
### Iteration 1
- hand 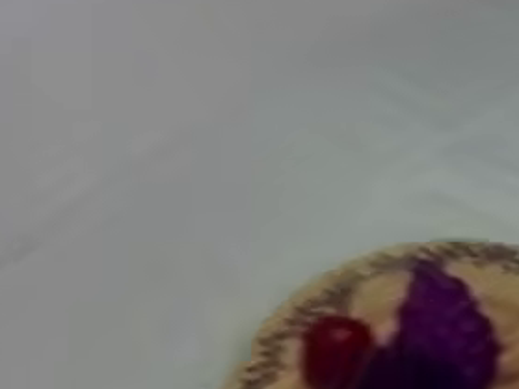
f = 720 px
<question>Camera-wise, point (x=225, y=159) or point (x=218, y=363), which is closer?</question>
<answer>point (x=218, y=363)</answer>
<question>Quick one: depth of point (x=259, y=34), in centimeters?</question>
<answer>81.2</answer>

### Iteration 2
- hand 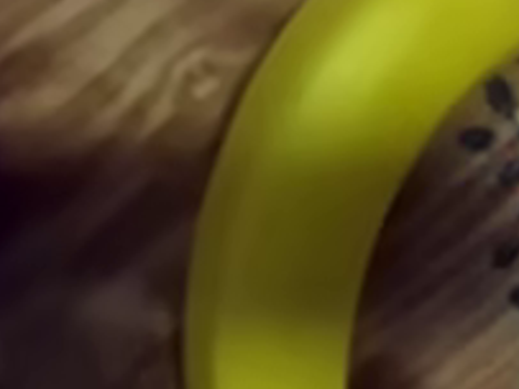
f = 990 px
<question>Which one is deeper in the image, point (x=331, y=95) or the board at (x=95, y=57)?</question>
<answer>board at (x=95, y=57)</answer>
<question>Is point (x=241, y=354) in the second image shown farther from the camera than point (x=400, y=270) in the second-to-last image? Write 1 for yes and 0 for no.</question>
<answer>0</answer>
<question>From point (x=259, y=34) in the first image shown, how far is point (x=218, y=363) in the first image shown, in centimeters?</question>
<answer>40.3</answer>
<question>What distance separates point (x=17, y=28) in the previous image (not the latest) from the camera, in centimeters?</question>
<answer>63.7</answer>
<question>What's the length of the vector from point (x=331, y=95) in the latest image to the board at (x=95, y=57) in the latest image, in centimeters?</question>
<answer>6.2</answer>
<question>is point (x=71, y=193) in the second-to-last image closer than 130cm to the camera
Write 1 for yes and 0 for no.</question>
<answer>1</answer>
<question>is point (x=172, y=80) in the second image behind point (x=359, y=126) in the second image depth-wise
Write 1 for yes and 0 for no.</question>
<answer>1</answer>
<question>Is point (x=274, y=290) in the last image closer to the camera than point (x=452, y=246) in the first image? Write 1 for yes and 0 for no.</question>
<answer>1</answer>
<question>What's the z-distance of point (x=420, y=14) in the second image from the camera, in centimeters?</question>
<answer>17.1</answer>
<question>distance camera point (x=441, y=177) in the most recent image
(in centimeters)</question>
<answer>20.5</answer>
